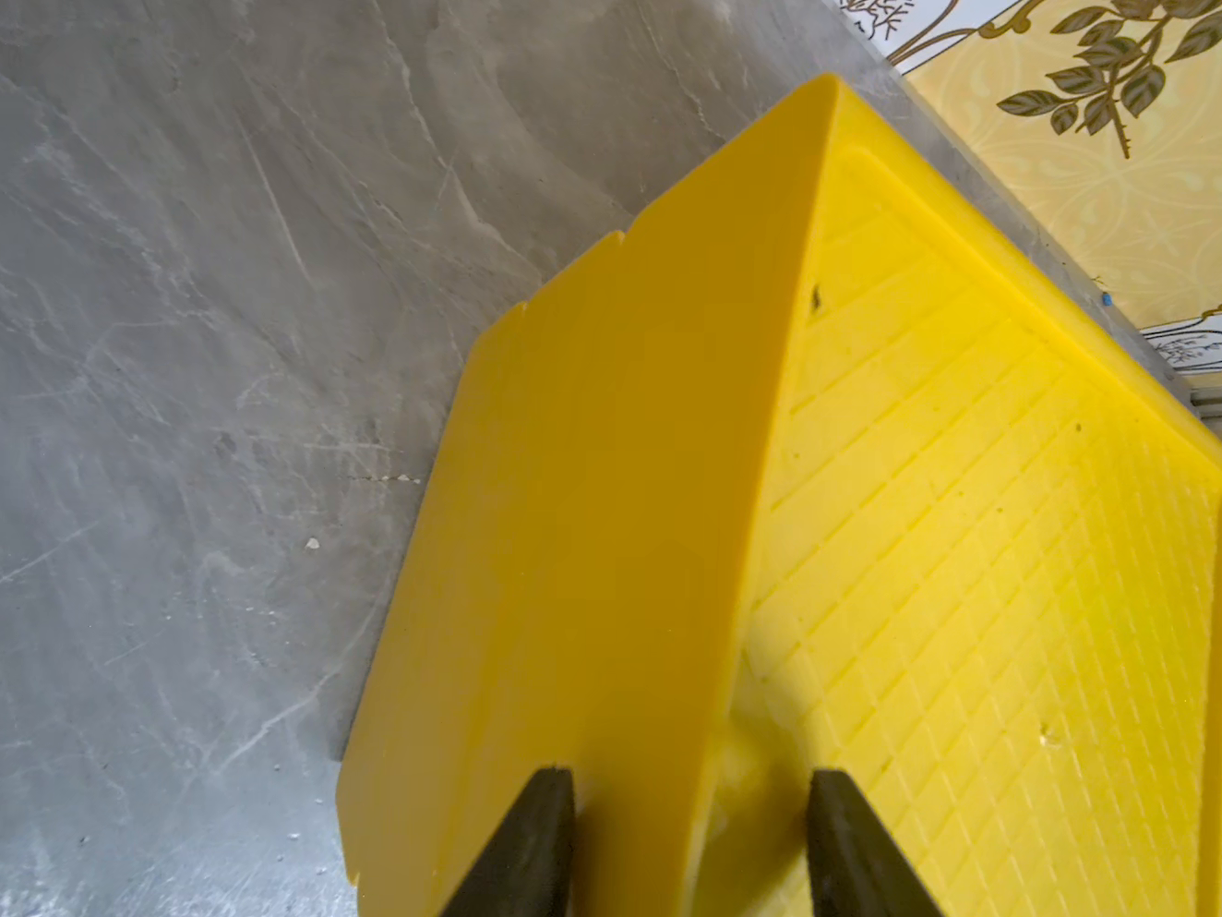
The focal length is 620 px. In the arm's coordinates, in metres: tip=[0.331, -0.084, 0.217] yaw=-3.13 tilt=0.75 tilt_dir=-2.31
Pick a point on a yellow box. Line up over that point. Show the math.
Yellow box: pixel (825, 512)
Going straight down, the gripper lands at: (679, 807)
Offset right in the picture ≈ 0.023 m
Offset up in the picture ≈ 0.042 m
Picture right, in the arm's axes = (cos(yaw), sin(yaw)) = (cos(-3.13), sin(-3.13)) = (-1.000, -0.012)
Picture up, in the arm's axes = (-sin(yaw), cos(yaw)) = (0.012, -1.000)
Move = offset right * picture right + offset up * picture up = 0.023 * (-1.000, -0.012) + 0.042 * (0.012, -1.000) = (-0.022, -0.042) m
Target = tip + move = (0.331, -0.084) + (-0.022, -0.042) = (0.309, -0.126) m
Length of the move = sqrt((-0.022)^2 + (-0.042)^2) = 0.047 m
Lined up before moving (within 0.02 m)? 0.047 >= 0.02, so no
